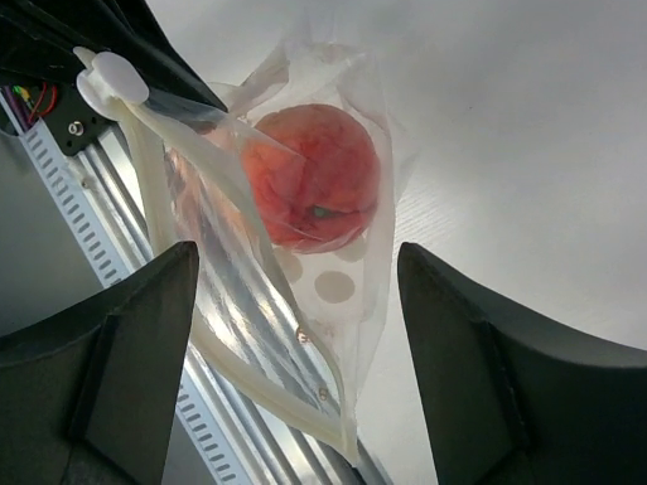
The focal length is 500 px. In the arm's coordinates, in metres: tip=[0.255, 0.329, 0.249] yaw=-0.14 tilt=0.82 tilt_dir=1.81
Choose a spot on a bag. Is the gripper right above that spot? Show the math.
Bag: pixel (291, 170)
Where the gripper would land: (416, 177)
Offset right in the picture ≈ -0.021 m
Offset up in the picture ≈ 0.020 m
Picture right, in the arm's axes = (cos(yaw), sin(yaw)) = (cos(-0.14), sin(-0.14)) = (0.990, -0.140)
Picture up, in the arm's axes = (-sin(yaw), cos(yaw)) = (0.140, 0.990)
Move = offset right × picture right + offset up × picture up = -0.021 × (0.990, -0.140) + 0.020 × (0.140, 0.990) = (-0.018, 0.023) m
Target = tip + move = (0.255, 0.329) + (-0.018, 0.023) = (0.237, 0.352) m
Length of the move = √((-0.018)² + 0.023²) = 0.029 m
Lined up (within 0.02 m)? 0.029 ≥ 0.02, so no
